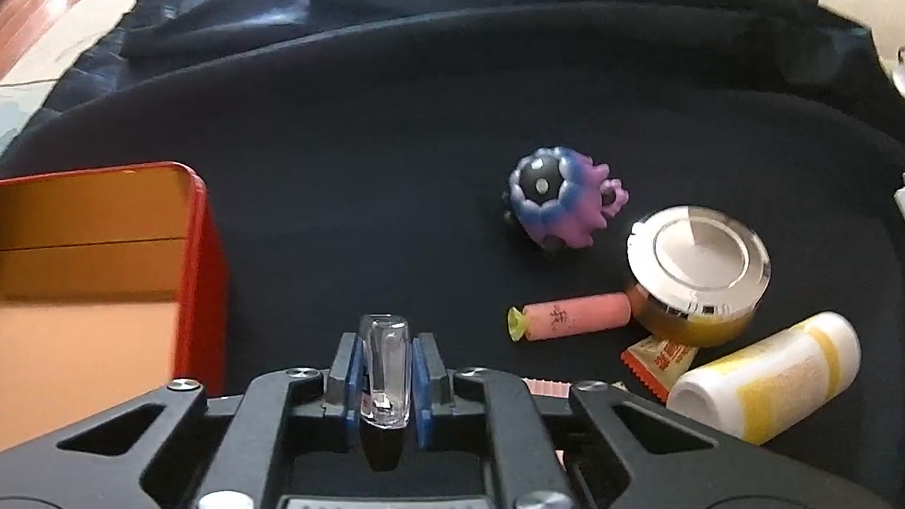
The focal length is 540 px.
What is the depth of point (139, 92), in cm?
30.8
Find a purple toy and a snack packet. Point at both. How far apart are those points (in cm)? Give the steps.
Purple toy: at (562, 198), depth ~ 24.5 cm
Snack packet: at (655, 356), depth ~ 22.6 cm
Offset in the image plane ~ 8.6 cm
Depth offset = 24.5 - 22.6 = 1.9 cm
Total distance = sqrt(offset in the image plane**2 + depth offset**2) = sqrt(8.6**2 + 1.9**2) = 8.8 cm
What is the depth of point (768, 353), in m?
0.19
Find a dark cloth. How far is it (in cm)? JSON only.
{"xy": [392, 139], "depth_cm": 32.5}
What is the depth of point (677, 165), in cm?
32.2
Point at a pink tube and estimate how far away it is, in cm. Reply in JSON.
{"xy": [565, 317], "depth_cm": 23.4}
